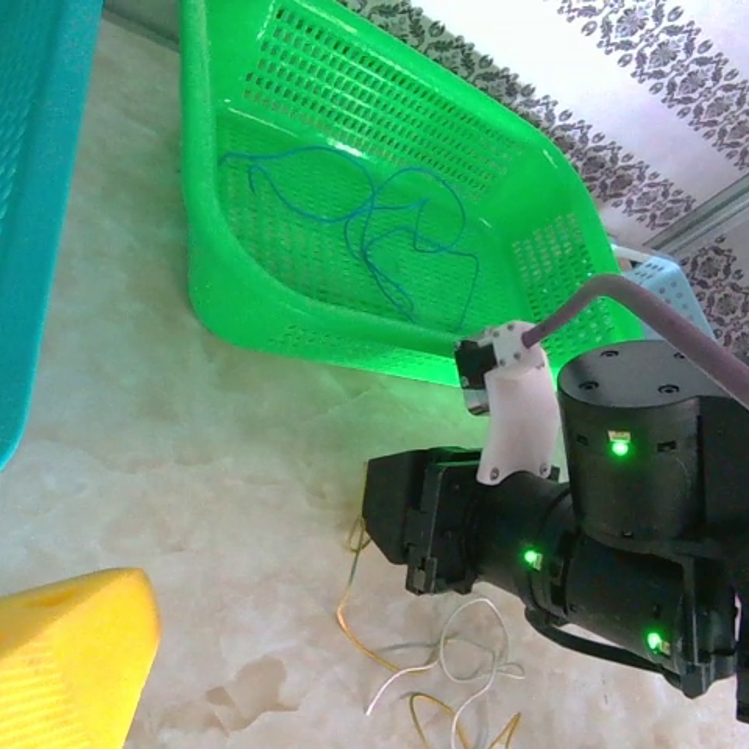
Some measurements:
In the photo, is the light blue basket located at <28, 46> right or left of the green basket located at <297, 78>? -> left
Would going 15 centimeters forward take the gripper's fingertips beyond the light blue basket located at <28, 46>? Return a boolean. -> False
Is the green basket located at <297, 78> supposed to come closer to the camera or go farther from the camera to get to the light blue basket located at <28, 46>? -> closer
